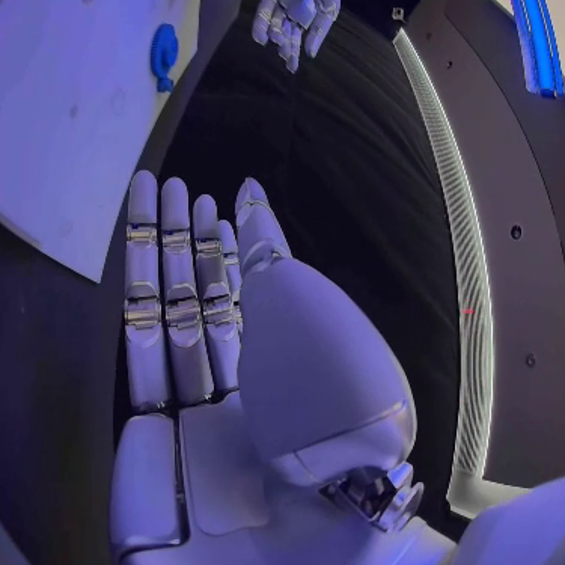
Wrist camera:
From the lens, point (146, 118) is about 8.8 inches away.
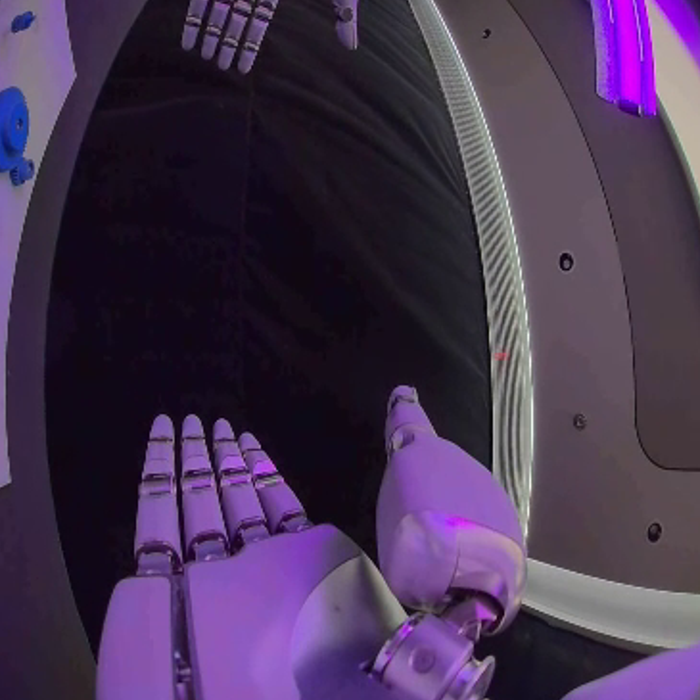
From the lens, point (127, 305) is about 18.1 inches away.
